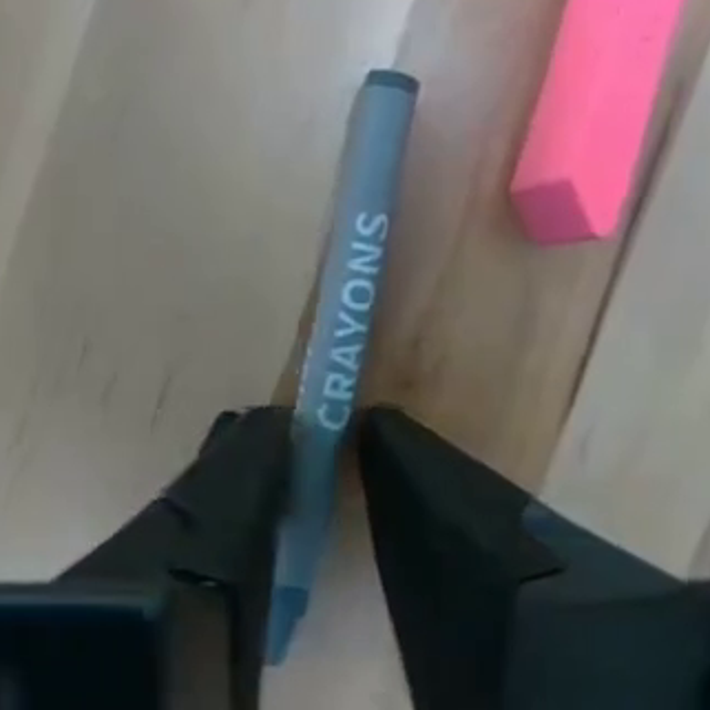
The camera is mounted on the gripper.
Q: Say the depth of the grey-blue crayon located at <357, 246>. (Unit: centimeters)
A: 9.0 centimeters or so.
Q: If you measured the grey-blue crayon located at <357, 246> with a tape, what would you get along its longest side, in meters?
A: I'd put the grey-blue crayon located at <357, 246> at 0.078 meters.
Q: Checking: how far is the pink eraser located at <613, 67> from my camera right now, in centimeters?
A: Its depth is about 8.5 centimeters.
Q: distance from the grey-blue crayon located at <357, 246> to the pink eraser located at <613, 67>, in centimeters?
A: They're about 3.7 centimeters apart.
